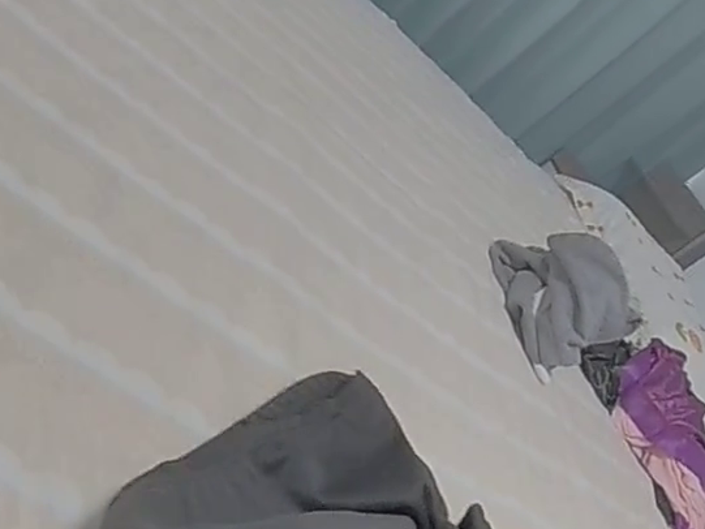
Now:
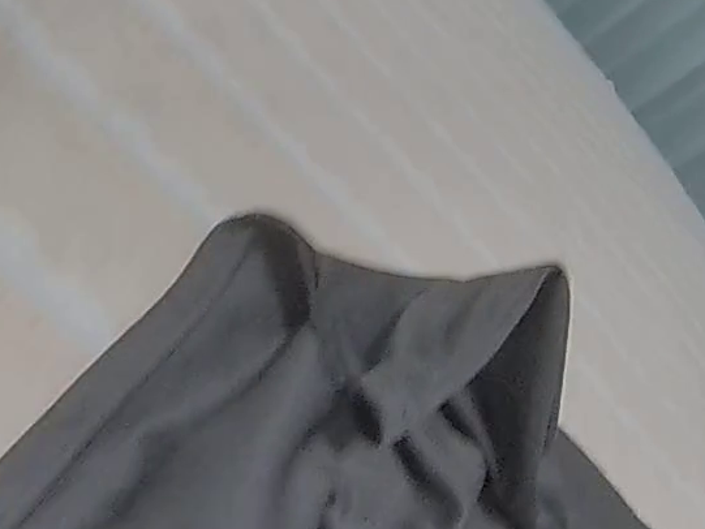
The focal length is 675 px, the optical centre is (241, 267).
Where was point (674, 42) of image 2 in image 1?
out of view
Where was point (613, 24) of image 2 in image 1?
out of view
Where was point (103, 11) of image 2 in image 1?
out of view
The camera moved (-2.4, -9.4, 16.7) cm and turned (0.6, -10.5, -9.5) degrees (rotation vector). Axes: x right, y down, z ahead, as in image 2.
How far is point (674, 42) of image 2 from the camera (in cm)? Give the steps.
Same point in image 1: out of view, so can't triangulate
Estimated depth ≈ 132.0 cm
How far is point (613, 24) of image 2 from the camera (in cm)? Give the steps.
Same point in image 1: out of view, so can't triangulate
Estimated depth ≈ 135.7 cm
